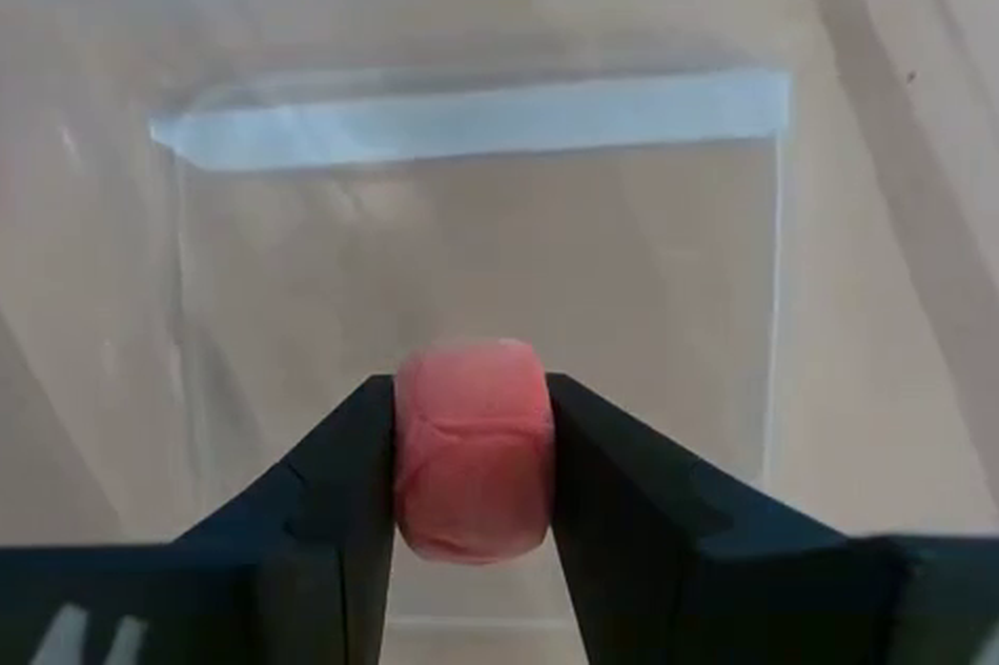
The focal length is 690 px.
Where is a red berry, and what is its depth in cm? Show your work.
Pixel: (470, 449)
Opposite edges: (474, 344), (474, 562)
Apparent size = 562 − 344 = 218 px
True size ≈ 2.9 cm
Distance = focal length × true size / apparent size = 690 × 2.9 / 218 = 9.2 cm
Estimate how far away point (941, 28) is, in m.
0.119
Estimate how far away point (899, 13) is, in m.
0.119
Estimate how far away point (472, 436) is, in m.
0.086
